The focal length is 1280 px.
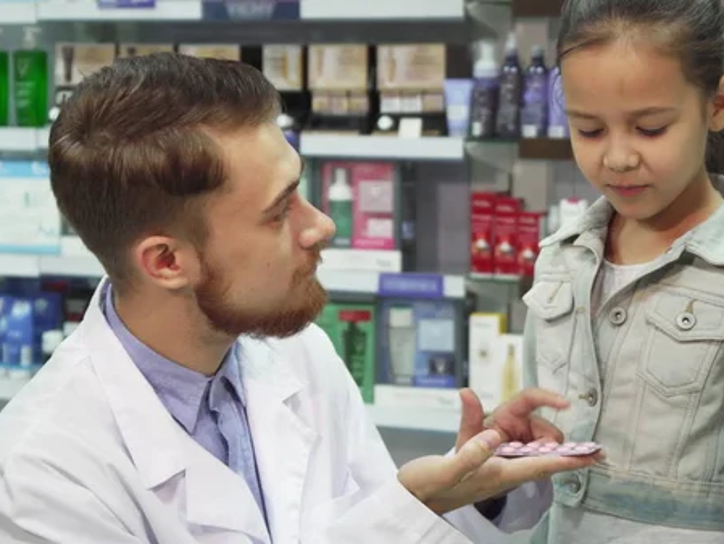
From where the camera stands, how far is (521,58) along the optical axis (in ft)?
11.7

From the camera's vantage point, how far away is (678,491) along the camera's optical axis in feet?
5.35

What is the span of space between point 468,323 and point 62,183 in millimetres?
1962

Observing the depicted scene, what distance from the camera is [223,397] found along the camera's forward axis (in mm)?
1816

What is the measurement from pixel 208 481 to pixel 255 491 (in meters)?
0.12

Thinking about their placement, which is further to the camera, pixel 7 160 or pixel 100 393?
pixel 7 160

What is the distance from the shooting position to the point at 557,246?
1820 mm

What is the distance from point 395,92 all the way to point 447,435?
3.47 ft

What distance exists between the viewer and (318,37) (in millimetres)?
3834

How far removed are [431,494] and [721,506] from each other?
0.38 m

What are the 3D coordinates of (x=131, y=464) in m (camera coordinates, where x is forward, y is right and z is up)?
(1.62, -0.29, -0.24)

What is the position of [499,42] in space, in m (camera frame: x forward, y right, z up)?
(3.58, 0.38, 0.64)

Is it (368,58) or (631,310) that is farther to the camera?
(368,58)

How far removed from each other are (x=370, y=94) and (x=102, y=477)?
79.3 inches

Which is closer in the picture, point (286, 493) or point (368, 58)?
point (286, 493)

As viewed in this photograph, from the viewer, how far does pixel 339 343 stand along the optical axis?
3548mm

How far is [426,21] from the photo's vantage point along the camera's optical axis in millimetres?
3693

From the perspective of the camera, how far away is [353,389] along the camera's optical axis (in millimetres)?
2020

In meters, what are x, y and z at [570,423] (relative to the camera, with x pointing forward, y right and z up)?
(1.74, 0.28, -0.21)

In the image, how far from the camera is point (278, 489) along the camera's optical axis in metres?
1.74

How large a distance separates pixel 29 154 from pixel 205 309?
2570 millimetres
